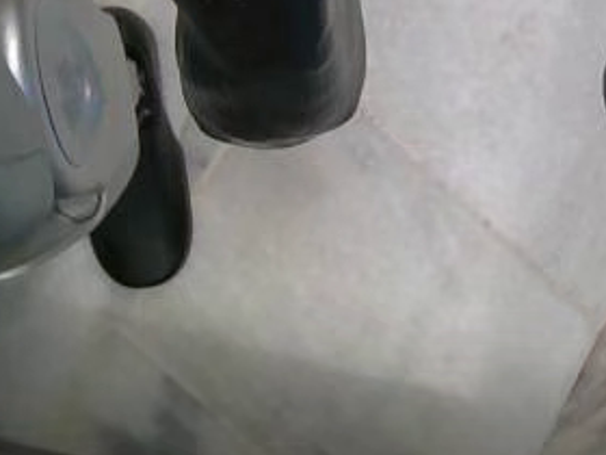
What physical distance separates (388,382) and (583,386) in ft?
0.493

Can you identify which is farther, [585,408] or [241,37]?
[585,408]

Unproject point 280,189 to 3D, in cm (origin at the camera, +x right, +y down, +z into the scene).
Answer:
(-1.6, -2.8, 62.3)

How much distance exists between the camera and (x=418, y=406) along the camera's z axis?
2.079ft

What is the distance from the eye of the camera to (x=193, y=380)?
0.622 metres

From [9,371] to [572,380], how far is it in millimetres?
400

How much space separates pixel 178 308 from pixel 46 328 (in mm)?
88

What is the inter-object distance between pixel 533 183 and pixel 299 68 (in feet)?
1.919

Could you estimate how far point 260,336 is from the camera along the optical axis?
2.049 ft

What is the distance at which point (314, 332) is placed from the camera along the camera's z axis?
627 millimetres

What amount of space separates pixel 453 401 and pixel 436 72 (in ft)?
0.800

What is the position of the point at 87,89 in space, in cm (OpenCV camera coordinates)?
(-7.9, -5.1, 32.5)

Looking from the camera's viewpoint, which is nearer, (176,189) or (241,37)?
(241,37)

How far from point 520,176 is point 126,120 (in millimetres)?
354

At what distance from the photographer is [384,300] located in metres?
0.630

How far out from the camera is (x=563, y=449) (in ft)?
2.107

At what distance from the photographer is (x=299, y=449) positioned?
0.628 metres

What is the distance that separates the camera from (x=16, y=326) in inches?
24.18

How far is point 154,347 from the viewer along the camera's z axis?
0.620m

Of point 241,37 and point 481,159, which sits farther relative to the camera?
point 481,159

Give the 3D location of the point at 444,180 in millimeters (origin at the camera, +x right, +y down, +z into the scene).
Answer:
(105, -34, 631)
